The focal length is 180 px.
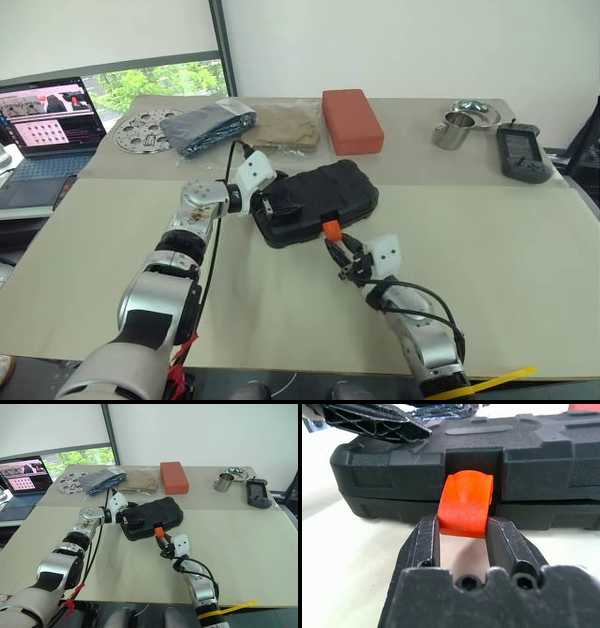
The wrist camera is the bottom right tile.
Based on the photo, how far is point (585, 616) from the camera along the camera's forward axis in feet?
0.140

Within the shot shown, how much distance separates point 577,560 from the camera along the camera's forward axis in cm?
11.4

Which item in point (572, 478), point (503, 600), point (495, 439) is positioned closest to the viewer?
point (503, 600)

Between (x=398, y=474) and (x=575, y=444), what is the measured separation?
0.344 ft

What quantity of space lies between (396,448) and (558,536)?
132 millimetres

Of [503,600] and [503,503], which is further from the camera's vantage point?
[503,503]

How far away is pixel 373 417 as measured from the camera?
0.122 meters

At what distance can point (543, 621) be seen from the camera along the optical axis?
43mm

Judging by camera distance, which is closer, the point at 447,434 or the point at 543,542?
the point at 543,542

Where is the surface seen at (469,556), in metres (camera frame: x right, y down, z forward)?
(0.013, 0.027, 0.123)

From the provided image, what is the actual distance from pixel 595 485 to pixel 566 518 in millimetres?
27

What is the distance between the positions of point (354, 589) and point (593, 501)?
15.7cm

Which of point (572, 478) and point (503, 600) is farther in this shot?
point (572, 478)

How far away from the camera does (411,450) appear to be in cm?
12.5

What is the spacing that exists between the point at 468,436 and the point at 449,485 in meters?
0.051

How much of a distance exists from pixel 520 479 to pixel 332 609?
130 mm

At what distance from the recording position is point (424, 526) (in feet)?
0.273

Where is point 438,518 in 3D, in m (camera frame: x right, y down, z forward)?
(-0.006, 0.001, 0.101)

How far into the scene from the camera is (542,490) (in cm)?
10.7

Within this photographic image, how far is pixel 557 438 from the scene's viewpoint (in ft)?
0.340

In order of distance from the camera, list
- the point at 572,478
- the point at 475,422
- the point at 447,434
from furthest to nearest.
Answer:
1. the point at 475,422
2. the point at 447,434
3. the point at 572,478

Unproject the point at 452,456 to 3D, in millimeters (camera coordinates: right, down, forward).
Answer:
(2, -37, 113)

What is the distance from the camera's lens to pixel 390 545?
14.1 cm
